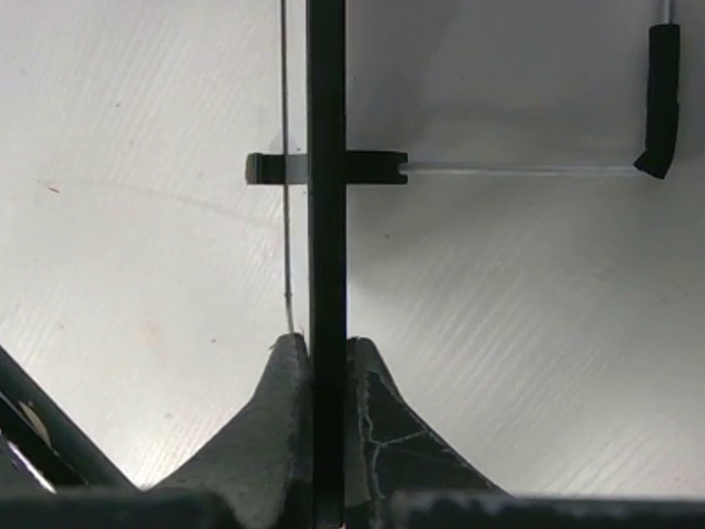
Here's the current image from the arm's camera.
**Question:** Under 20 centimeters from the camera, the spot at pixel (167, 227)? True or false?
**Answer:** false

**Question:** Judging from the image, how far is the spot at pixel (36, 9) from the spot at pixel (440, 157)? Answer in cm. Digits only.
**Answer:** 24.1

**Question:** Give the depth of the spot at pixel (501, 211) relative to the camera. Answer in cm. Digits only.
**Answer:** 30.5

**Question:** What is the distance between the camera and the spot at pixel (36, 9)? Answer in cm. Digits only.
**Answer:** 40.1

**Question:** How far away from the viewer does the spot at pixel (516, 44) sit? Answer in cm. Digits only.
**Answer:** 29.4

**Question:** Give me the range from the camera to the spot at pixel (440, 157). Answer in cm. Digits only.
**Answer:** 31.3

